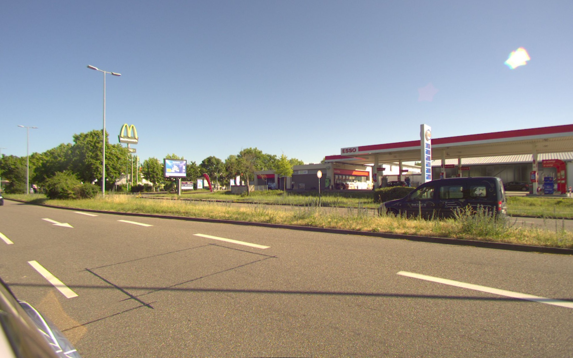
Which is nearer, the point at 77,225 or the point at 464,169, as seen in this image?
the point at 77,225

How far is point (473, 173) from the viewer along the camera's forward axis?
48.8 metres

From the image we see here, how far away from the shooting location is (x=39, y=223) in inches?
496

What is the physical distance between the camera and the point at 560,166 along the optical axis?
33873mm

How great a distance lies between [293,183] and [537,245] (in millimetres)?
44904

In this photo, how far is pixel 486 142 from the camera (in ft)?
93.1

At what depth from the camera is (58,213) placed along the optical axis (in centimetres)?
1729

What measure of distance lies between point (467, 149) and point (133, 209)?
32.9 m

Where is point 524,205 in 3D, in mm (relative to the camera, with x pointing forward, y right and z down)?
(8793, 7170, 789)

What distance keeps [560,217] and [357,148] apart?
3107 centimetres

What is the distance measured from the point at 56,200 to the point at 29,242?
64.7 feet

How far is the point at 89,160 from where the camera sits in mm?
74723

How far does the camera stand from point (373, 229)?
8389 millimetres

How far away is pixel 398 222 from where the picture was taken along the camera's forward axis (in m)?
8.77

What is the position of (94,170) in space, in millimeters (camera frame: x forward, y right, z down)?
(73876, -46652, -1777)

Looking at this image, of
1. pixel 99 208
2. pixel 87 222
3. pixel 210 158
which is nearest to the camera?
pixel 87 222

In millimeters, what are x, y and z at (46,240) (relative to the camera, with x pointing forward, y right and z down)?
(8479, -6722, 1734)

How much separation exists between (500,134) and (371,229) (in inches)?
1052

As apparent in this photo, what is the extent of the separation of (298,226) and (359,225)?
1933 mm

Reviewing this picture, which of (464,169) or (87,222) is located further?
(464,169)

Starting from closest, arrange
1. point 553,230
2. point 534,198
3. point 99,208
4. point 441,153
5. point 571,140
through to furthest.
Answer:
point 553,230
point 534,198
point 99,208
point 571,140
point 441,153

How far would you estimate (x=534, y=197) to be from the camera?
28.6ft

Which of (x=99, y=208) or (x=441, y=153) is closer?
(x=99, y=208)
